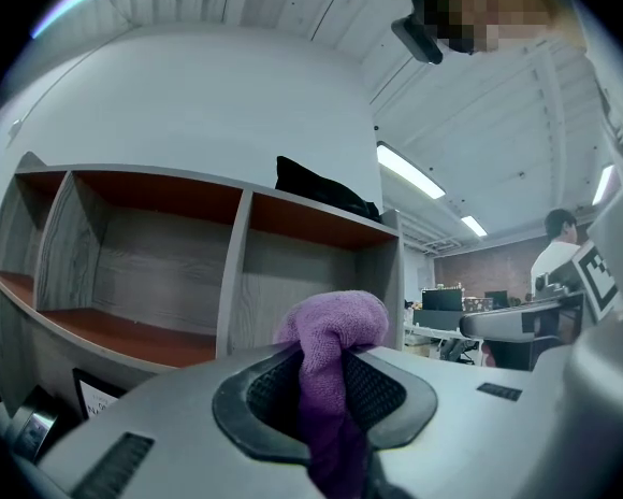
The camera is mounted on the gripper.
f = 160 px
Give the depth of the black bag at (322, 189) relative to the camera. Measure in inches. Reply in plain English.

Around 11 inches.

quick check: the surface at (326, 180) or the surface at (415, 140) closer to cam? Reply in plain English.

The surface at (326, 180) is nearer.

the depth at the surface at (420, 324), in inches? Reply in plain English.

Roughly 75 inches.

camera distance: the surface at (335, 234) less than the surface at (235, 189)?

nope

